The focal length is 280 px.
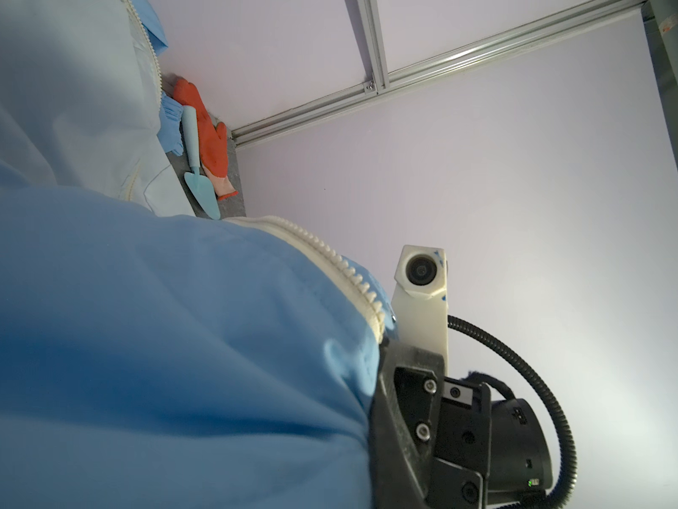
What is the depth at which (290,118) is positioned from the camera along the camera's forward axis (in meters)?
0.723

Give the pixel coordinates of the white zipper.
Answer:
[341, 264]

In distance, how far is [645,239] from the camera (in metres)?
0.549

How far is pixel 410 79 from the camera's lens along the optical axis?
2.120ft

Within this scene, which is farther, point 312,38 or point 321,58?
point 321,58

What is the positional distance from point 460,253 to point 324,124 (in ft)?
1.466

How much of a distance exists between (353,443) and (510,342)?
0.676 meters

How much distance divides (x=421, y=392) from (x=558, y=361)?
662 millimetres

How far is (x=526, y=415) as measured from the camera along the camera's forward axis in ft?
0.558

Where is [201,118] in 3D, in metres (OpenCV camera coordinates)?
(-0.266, -0.249, 0.572)

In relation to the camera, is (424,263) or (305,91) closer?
(424,263)

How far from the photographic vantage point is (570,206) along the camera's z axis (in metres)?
0.584

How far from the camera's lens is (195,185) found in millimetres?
538

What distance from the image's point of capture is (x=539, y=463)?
0.510 feet

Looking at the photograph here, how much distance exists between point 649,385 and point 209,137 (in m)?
1.008

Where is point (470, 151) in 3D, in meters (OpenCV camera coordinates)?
(0.305, -0.221, 0.635)

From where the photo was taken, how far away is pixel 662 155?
541 mm

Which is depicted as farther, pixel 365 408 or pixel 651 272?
pixel 651 272
